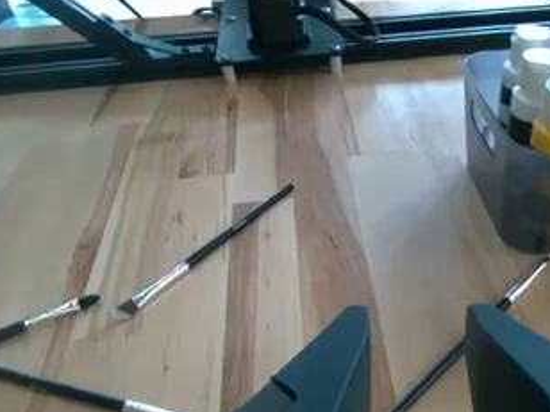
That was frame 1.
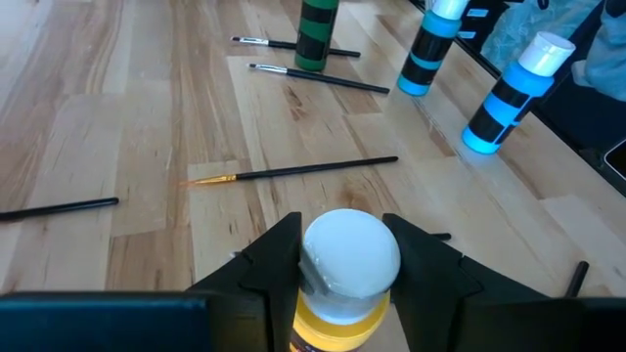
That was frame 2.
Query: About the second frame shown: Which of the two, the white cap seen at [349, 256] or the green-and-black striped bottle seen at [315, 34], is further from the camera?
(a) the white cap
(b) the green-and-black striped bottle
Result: (b)
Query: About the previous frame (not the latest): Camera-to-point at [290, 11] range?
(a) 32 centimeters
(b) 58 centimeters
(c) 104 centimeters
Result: (b)
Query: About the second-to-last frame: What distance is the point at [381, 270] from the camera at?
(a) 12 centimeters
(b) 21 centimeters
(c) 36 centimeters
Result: (c)
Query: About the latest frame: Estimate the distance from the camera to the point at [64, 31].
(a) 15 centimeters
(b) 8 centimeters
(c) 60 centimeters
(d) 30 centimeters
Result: (d)
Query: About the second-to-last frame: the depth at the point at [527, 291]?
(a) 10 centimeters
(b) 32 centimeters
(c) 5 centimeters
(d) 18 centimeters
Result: (b)
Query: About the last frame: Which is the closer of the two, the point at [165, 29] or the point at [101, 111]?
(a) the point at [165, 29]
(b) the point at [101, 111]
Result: (b)
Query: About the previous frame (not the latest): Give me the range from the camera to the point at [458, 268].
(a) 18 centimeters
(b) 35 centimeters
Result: (b)
